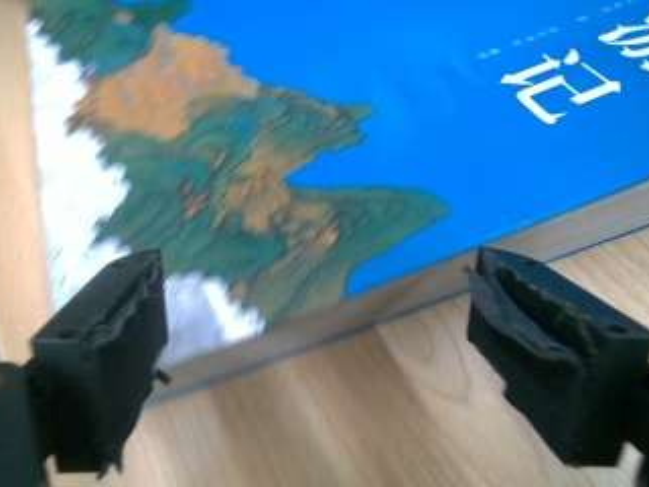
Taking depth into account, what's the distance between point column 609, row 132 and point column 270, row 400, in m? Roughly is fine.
approximately 0.11 meters
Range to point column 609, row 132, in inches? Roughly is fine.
approximately 5 inches
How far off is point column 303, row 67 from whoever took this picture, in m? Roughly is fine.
approximately 0.14 meters
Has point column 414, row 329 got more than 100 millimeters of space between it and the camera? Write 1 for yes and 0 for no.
1
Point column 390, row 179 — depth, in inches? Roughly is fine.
approximately 5 inches
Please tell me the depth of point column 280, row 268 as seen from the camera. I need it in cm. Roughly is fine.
approximately 11 centimeters
